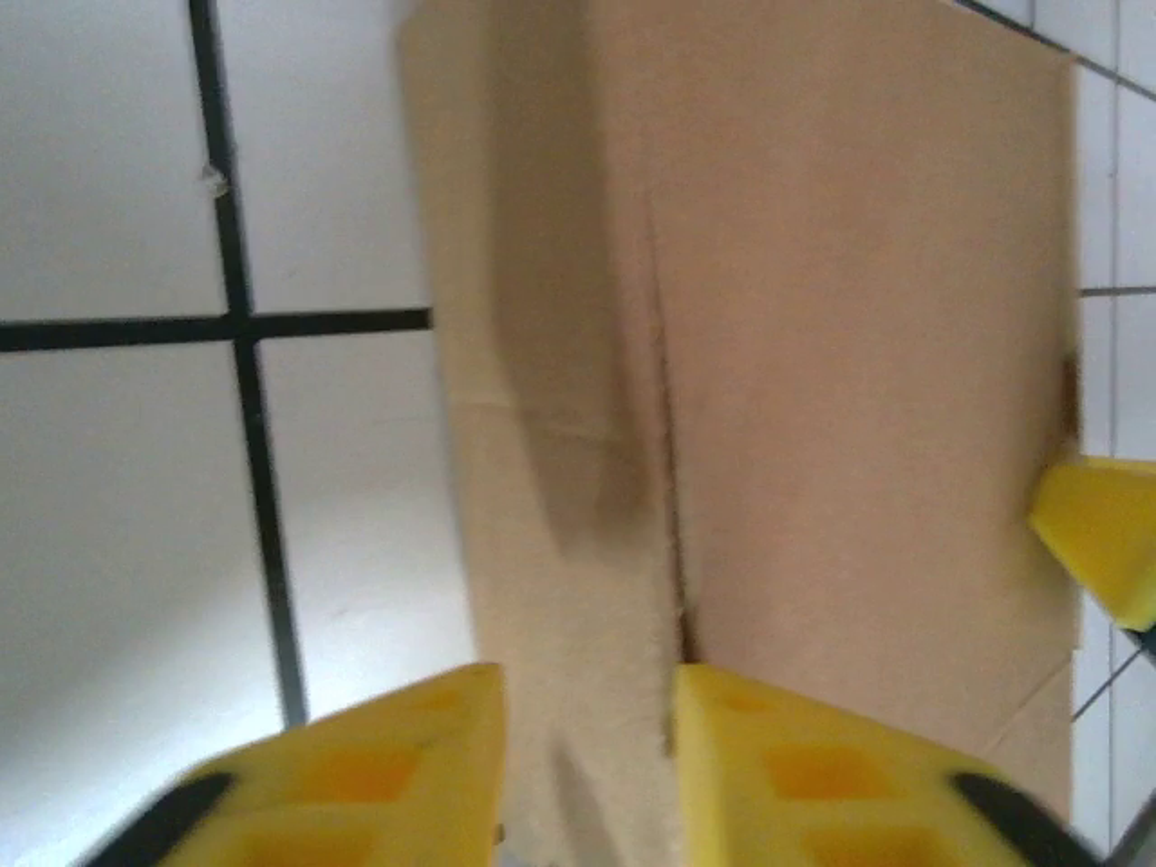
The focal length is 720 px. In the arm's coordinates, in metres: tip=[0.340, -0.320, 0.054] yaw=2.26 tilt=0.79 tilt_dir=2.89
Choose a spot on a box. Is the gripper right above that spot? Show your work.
Box: at (768, 506)
Spot straight below the gripper: (425, 622)
Error right in the picture ≈ 0.032 m
Error up in the picture ≈ 0.023 m
Picture right, in the arm's axes = (cos(yaw), sin(yaw)) = (cos(2.26), sin(2.26)) = (-0.636, 0.772)
Picture up, in the arm's axes = (-sin(yaw), cos(yaw)) = (-0.772, -0.636)
Move = error right × picture right + error up × picture up = 0.032 × (-0.636, 0.772) + 0.023 × (-0.772, -0.636) = (-0.038, 0.010) m
Target = tip + move = (0.340, -0.320) + (-0.038, 0.010) = (0.302, -0.310) m
Length of the move = √((-0.038)² + 0.010²) = 0.039 m
Lined up (within 0.02 m)? 0.039 ≥ 0.02, so no
